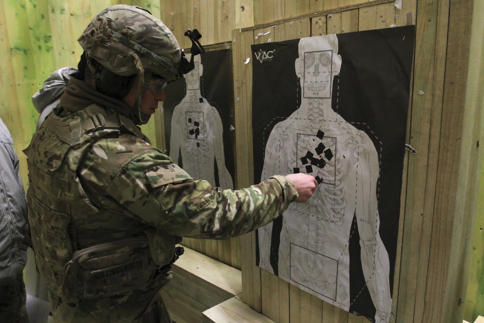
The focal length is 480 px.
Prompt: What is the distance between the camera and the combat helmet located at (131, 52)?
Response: I'd estimate 1.206 m.

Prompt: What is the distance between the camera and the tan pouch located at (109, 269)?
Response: I'd estimate 1.228 m.

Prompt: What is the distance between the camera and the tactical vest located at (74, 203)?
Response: I'd estimate 1.183 m.

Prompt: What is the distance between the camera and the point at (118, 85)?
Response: I'd estimate 1.249 m.

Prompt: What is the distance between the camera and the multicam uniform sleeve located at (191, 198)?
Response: I'd estimate 1.179 m.

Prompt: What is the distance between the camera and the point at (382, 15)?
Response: I'd estimate 1.187 m.

